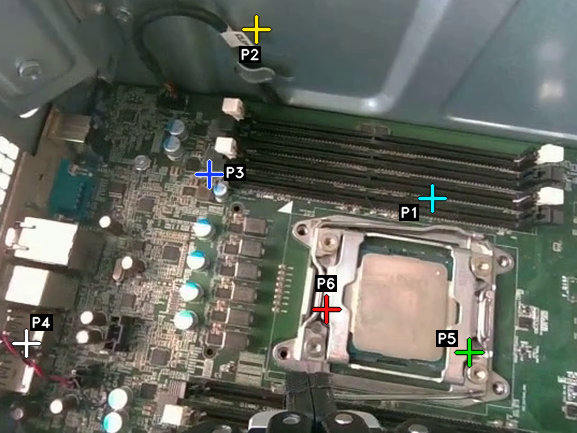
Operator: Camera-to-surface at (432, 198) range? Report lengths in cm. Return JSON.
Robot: {"estimate_cm": 20.5}
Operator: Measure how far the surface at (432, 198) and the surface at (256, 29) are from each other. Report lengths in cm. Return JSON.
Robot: {"estimate_cm": 11.0}
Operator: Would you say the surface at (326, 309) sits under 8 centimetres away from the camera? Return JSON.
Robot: {"estimate": false}
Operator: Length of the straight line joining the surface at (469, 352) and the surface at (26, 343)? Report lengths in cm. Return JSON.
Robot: {"estimate_cm": 18.4}
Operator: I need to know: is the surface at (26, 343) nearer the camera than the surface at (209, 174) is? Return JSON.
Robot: {"estimate": true}
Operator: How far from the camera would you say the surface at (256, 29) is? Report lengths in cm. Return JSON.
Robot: {"estimate_cm": 17.4}
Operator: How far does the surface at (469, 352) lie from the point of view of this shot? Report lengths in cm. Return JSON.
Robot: {"estimate_cm": 18.0}
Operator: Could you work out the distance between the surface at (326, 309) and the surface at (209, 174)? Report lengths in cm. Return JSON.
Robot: {"estimate_cm": 8.3}
